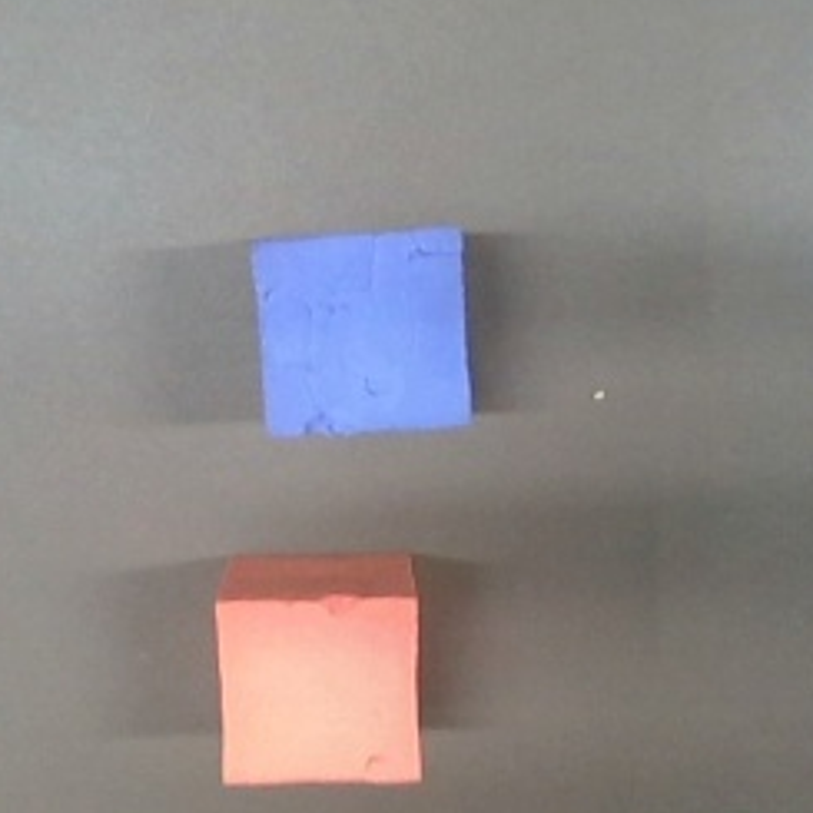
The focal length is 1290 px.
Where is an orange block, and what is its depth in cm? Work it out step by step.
Location: (320, 632)
Endpoints: (315, 554), (320, 780)
Size in the image = √((320 - 315)² + (780 - 554)²) = 226 px
Physical size ≈ 7.6 cm
Distance from the camera = focal length · physical size / size in the image = 1290 · 7.6 / 226 = 43.4 cm
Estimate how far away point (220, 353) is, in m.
0.44
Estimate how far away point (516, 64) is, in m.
0.43
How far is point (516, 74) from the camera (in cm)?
42.6
